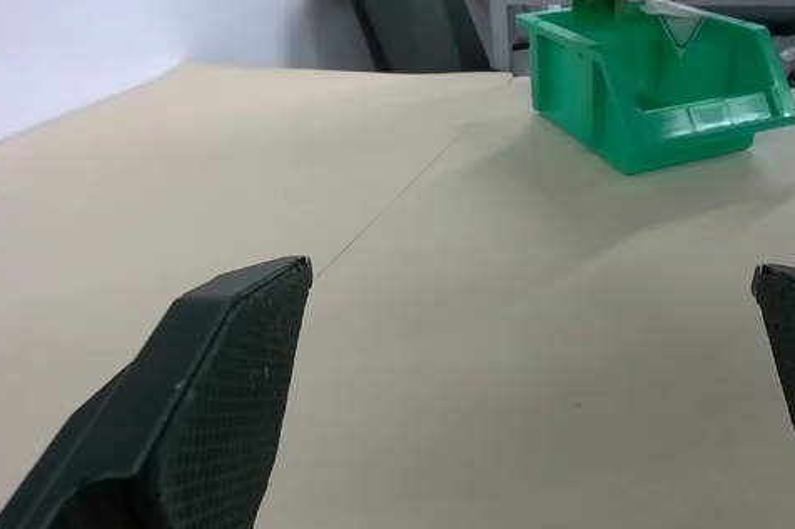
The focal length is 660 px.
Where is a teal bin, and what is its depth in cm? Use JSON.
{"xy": [655, 84], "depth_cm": 58.6}
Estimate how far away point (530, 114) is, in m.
0.599
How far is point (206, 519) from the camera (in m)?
0.065
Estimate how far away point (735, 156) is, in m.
0.503
